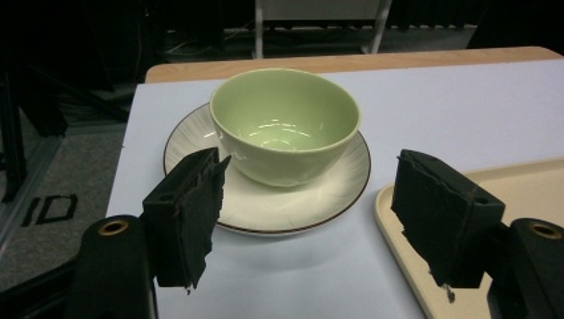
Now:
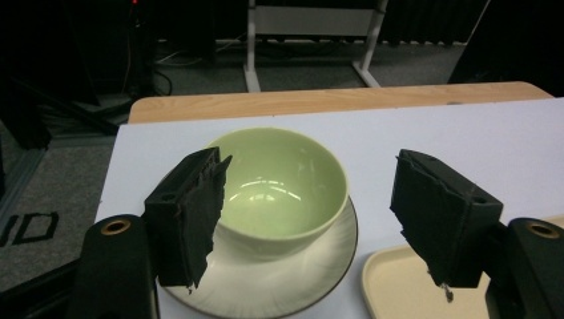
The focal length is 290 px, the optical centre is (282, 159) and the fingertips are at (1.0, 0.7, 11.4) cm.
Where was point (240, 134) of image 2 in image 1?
[249, 76]
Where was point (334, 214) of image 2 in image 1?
[345, 137]
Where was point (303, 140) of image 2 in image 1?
[315, 78]
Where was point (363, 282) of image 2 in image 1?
[377, 209]
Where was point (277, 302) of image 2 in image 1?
[292, 222]
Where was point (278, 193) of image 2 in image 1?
[291, 134]
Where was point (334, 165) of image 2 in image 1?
[345, 98]
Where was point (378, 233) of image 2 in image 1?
[390, 172]
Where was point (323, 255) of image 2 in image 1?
[337, 188]
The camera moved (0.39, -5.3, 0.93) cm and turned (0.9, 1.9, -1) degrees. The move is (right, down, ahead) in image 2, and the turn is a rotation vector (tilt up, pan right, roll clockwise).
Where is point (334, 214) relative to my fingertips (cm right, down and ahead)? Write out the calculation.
In image 1: (345, 137)
Lens distortion: small
Corrected for the turn = (345, 137) rotated by (-0.9, -1.9, 1) degrees = (335, 143)
Disparity in y = 143 - 214 = -71 px
Pixels from centre = 143 - 159 = -16 px
Depth = (focal length * move down - pixels from centre * move ahead) / disparity = (290 * (-5.3) - (-16) * 0.93) / (-71) = (-1537 - (-14.88)) / (-71) = -1522.12 / (-71) = 21.4 cm
Right of the camera = (x - centre x) * depth / focal length = (334 - 282) * 21.4 / 290 = 3.8 cm
Down from the camera = (y - centre y) * depth / focal length = (214 - 159) * 21.4 / 290 = 4.1 cm
From the fingertips = (right, down, depth) - fingertips = (3.8, 4.1, 21.4) - (1.0, 0.7, 11.4) = (2.8, 3.4, 10.0) cm
Between the fingers? no
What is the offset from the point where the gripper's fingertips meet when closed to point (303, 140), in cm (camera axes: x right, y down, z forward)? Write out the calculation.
In image 1: (315, 78)
Lens distortion: small
Corrected for the turn = (315, 78) rotated by (-0.9, -1.9, 1) degrees = (307, 84)
Disparity in y = 84 - 140 = -56 px
Pixels from centre = 84 - 159 = -75 px
Depth = (focal length * move down - pixels from centre * move ahead) / disparity = (290 * (-5.3) - (-75) * 0.93) / (-56) = (-1537 - (-69.75)) / (-56) = -1467.25 / (-56) = 26.2 cm
Right of the camera = (x - centre x) * depth / focal length = (303 - 282) * 26.2 / 290 = 1.9 cm
Down from the camera = (y - centre y) * depth / focal length = (140 - 159) * 26.2 / 290 = -1.7 cm
From the fingertips = (right, down, depth) - fingertips = (1.9, -1.7, 26.2) - (1.0, 0.7, 11.4) = (0.9, -2.4, 14.8) cm
Between the fingers? no
